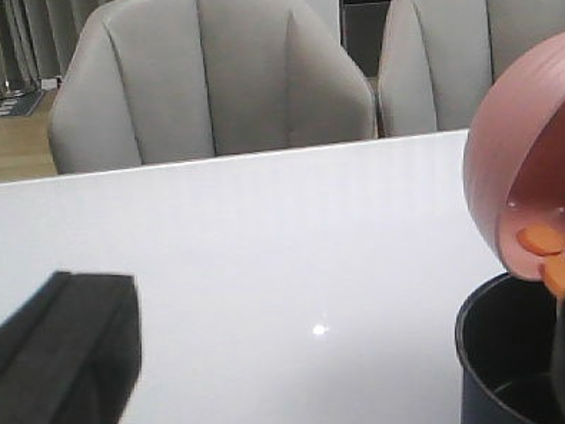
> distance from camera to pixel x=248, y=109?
116.9 cm.
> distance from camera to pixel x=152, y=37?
112.8 cm.
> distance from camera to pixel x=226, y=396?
50.6 cm.
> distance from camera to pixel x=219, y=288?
63.4 cm.
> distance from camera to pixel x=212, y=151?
119.6 cm.
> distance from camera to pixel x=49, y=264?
69.7 cm.
